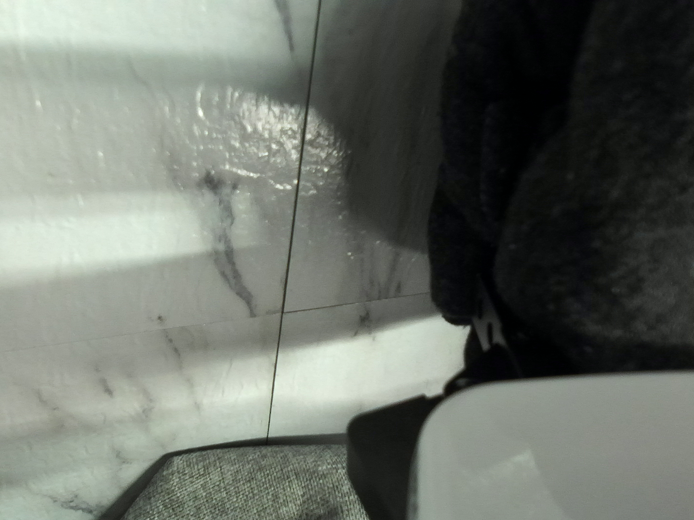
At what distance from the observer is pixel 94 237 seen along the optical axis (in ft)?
0.54

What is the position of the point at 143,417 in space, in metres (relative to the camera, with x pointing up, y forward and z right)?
(-0.070, 0.227, -0.091)

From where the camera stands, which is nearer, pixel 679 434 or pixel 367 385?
pixel 679 434

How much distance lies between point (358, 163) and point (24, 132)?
0.10 meters

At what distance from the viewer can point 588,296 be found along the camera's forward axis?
0.09 metres

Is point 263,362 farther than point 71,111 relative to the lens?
Yes

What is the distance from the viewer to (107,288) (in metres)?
0.18

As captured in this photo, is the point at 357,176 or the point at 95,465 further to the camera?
the point at 95,465

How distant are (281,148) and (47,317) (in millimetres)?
100

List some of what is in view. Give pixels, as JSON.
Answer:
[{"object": "thick sweatshirt", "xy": [653, 192]}]

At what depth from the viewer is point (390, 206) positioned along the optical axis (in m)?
0.20

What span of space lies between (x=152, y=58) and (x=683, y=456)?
0.14 metres

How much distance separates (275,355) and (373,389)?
0.07 meters

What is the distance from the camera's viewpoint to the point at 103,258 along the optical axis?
0.17m

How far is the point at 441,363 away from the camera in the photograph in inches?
11.32

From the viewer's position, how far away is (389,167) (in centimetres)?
18.9

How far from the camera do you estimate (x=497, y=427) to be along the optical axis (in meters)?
0.07

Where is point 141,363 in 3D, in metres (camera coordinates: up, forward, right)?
(-0.042, 0.207, -0.083)
